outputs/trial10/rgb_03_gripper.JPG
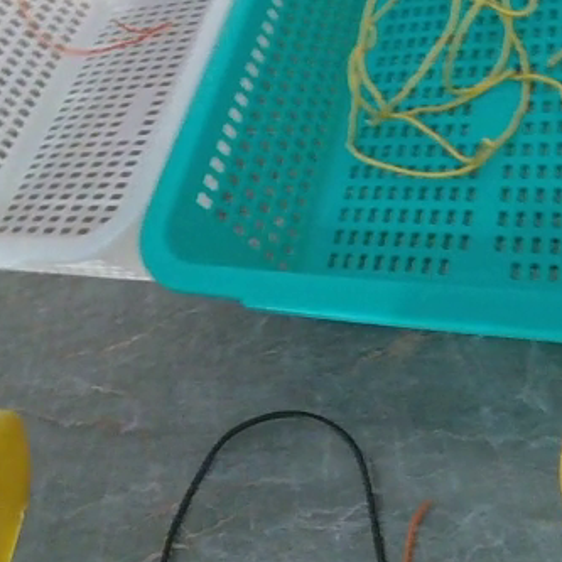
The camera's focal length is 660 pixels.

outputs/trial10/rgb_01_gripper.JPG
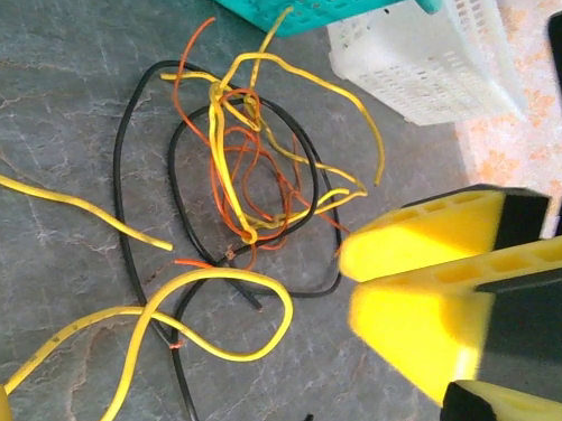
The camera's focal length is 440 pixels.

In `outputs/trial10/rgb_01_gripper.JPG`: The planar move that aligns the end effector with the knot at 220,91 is 0 cm to the left and 5 cm up.
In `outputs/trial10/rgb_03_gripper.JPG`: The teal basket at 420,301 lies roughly 14 cm from the fingertips.
